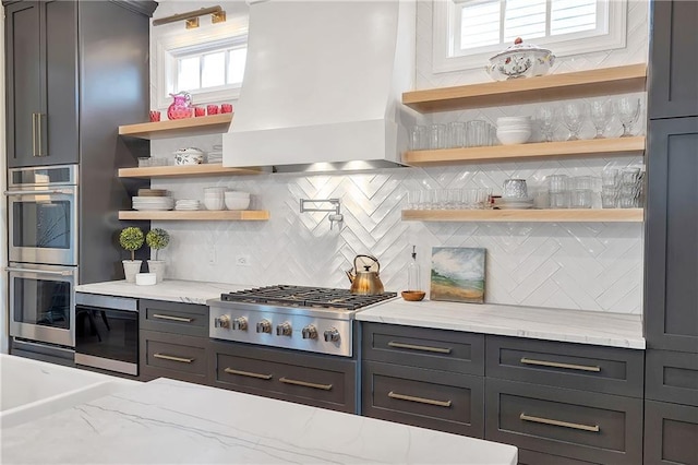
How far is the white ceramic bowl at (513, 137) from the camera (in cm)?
276.4
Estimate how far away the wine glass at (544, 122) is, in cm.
282.4
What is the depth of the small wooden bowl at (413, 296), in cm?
306.8
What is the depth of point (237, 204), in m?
3.68
